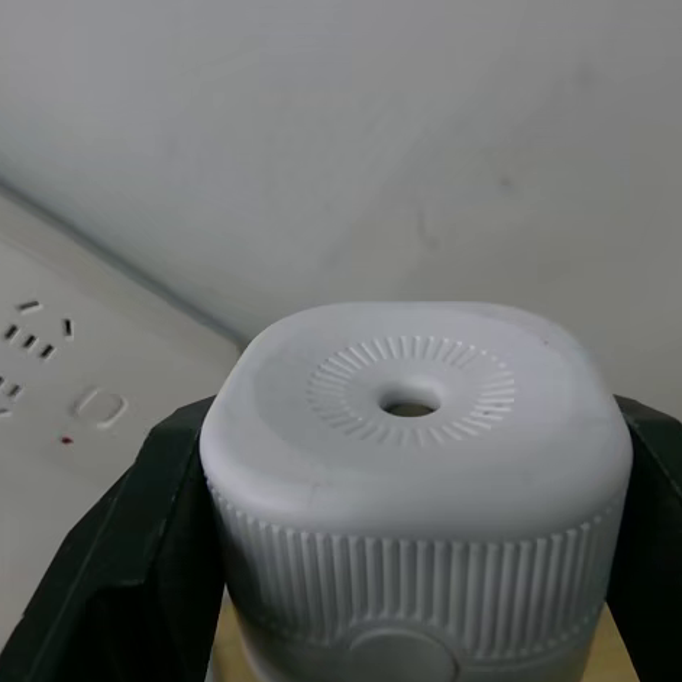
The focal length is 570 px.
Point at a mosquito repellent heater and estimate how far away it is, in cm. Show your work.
Location: (417, 464)
Edge pixels: (215, 498), (623, 498)
Size in the image = 623 - 215 = 408 px
True size ≈ 4.9 cm
Distance from the camera = focal length × true size / size in the image = 570 × 4.9 / 408 = 6.8 cm
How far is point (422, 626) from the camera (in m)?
0.06
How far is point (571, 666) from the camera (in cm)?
7.3
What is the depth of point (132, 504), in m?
0.07
